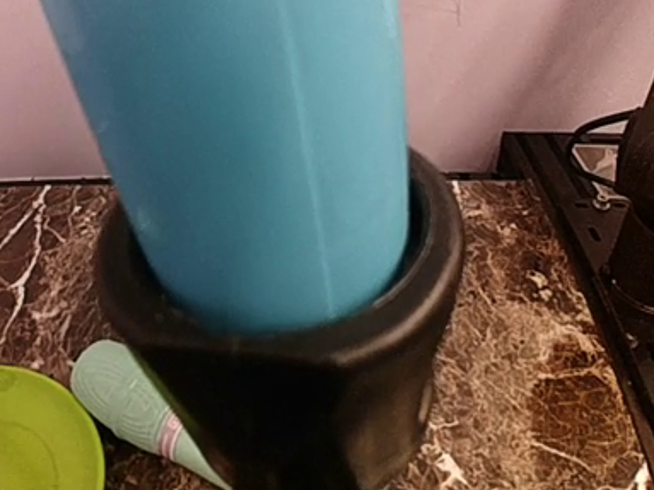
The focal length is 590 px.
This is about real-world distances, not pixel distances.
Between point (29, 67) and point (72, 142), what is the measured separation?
8.7 cm

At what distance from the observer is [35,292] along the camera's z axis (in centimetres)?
36.1

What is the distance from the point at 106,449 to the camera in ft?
0.901

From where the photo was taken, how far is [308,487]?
0.069m

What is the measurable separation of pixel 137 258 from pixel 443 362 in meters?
0.288

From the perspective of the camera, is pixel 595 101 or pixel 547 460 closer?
pixel 547 460

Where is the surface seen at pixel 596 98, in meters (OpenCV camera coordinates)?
(0.262, -0.136, 0.513)

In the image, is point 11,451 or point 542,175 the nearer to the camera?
point 11,451

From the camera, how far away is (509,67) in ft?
1.608

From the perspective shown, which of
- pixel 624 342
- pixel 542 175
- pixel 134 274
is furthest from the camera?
pixel 542 175

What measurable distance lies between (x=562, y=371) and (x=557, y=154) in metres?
0.245

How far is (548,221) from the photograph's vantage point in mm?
429

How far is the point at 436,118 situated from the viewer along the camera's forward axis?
1.705ft

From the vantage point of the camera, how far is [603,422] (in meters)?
0.291

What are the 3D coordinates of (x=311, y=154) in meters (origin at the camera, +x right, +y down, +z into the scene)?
(-0.001, -0.007, 0.046)

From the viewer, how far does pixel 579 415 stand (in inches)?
11.60

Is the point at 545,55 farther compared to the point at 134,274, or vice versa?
the point at 545,55

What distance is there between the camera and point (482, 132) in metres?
0.532

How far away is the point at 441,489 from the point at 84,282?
0.858ft

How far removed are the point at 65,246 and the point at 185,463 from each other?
21.9cm

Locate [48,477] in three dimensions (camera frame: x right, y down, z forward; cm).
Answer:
(-13.5, 11.9, 25.4)

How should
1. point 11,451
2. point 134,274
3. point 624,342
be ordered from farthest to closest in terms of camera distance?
1. point 624,342
2. point 11,451
3. point 134,274

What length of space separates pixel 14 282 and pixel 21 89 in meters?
0.220
